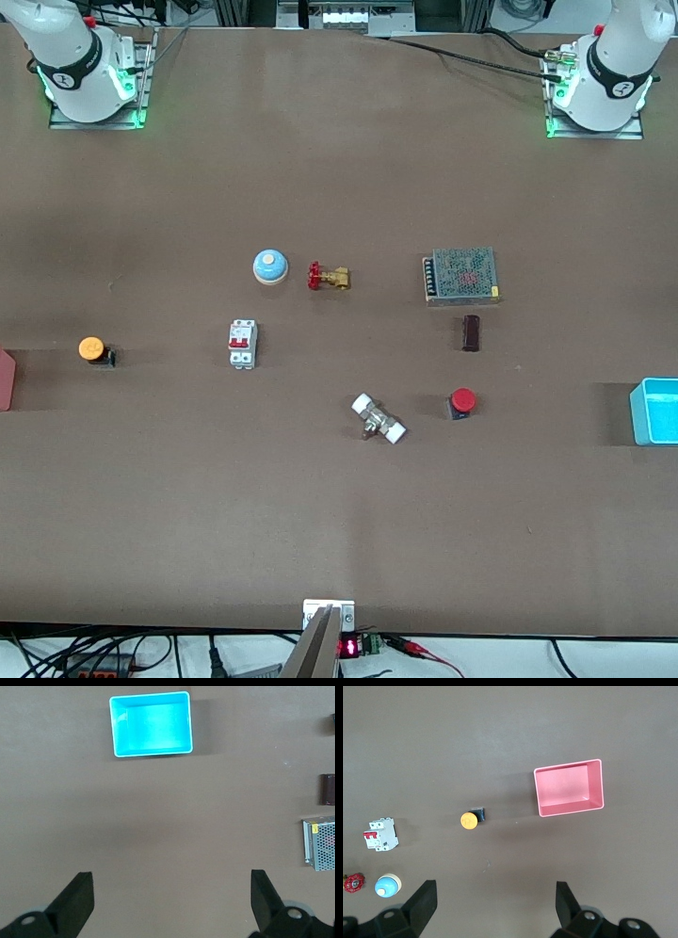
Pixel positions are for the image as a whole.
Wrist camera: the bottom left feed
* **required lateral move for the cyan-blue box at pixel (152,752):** left
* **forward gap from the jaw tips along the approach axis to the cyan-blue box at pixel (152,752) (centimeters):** 37.0
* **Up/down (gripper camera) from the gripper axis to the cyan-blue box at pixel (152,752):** up
